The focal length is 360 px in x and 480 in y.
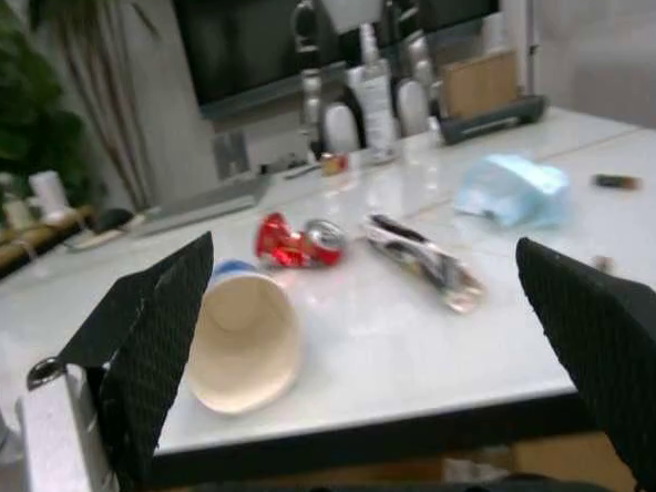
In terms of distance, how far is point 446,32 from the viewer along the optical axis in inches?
86.83

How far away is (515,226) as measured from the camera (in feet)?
1.317

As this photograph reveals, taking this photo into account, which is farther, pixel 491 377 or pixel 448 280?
pixel 448 280

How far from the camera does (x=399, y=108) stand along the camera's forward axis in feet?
3.525

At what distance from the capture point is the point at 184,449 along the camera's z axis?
27.0 centimetres

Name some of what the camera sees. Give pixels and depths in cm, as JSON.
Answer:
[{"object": "light-blue mask", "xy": [513, 188], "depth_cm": 38.9}, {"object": "blue paper cup", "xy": [247, 344], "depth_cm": 35.1}, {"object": "red wrapper", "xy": [290, 239], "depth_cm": 46.7}]

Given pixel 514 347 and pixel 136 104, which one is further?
pixel 136 104

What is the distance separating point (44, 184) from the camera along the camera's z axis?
1.589 meters

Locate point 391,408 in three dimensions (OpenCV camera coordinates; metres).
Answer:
(0.044, 0.085, 0.248)

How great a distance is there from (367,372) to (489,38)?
2303mm

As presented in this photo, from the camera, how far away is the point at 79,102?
248.6 cm

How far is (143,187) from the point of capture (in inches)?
104.02

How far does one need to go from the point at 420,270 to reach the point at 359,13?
81.2 centimetres

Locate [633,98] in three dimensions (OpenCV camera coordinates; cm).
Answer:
(110.9, -40.2, 126.9)

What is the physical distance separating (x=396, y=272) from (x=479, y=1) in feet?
7.399

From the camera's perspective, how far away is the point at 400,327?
1.035ft

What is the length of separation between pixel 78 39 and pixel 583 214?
2.762 metres

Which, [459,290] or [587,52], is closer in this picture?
[459,290]
